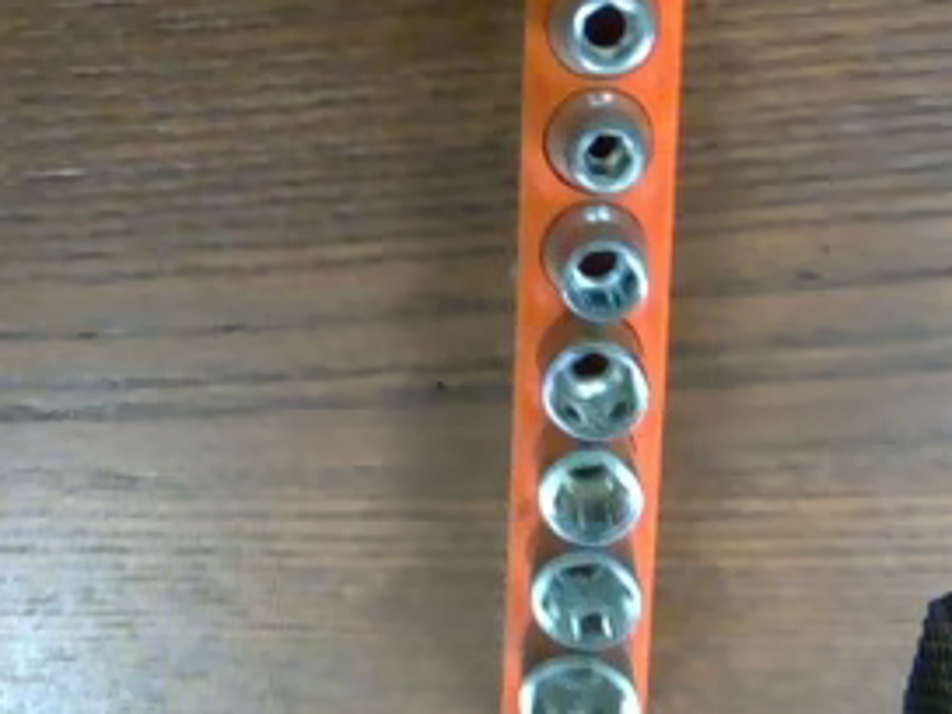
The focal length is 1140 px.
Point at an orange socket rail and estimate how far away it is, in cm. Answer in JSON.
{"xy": [603, 12], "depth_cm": 11.7}
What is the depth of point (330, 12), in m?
0.134
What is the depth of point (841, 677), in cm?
15.0
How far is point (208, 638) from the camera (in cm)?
16.2
